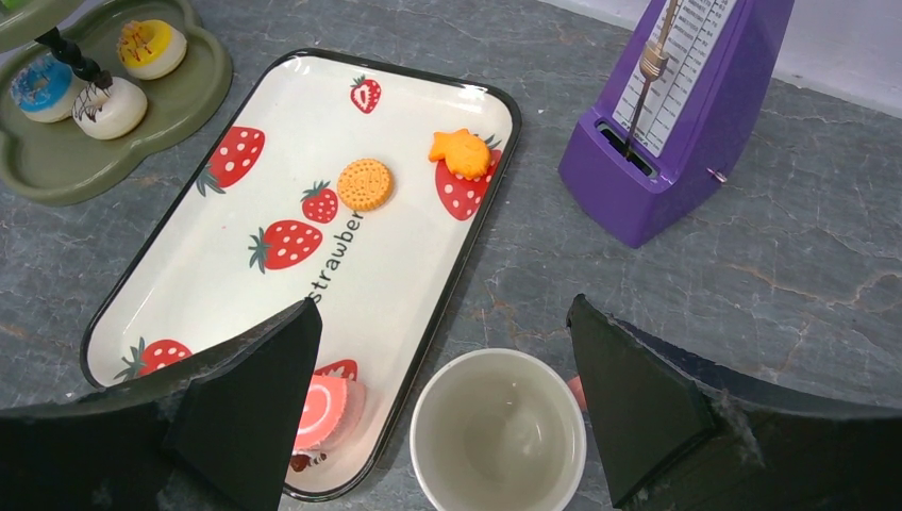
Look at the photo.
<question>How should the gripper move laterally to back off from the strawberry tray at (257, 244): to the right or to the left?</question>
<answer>Right.</answer>
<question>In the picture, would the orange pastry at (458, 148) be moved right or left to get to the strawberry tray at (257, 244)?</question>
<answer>Left.</answer>
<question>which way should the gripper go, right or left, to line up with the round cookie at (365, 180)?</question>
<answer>Left.</answer>
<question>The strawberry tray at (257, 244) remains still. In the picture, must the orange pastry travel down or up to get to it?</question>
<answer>Down.</answer>
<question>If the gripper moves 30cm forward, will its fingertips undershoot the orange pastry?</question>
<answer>No.</answer>
